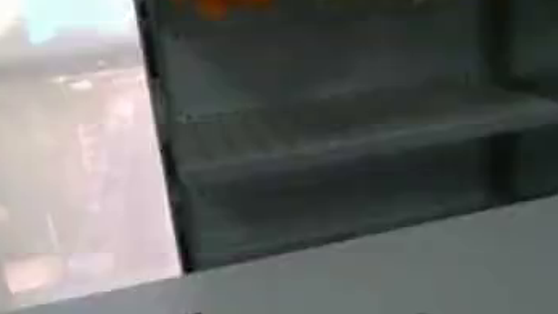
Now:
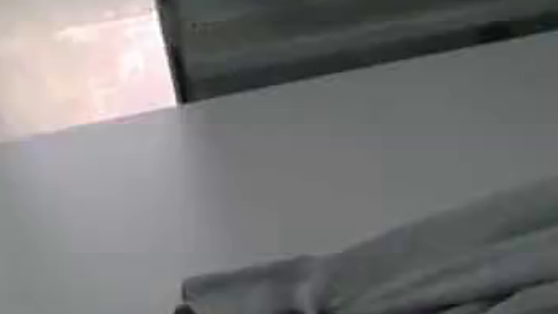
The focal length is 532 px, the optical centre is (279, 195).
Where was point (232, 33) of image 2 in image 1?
[230, 130]
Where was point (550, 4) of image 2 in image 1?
out of view
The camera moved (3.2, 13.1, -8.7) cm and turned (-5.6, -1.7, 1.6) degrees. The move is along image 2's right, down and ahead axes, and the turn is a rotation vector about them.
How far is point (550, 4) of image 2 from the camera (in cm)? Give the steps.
Match in image 1: out of view, so can't triangulate
Depth by eye ≈ 122.4 cm
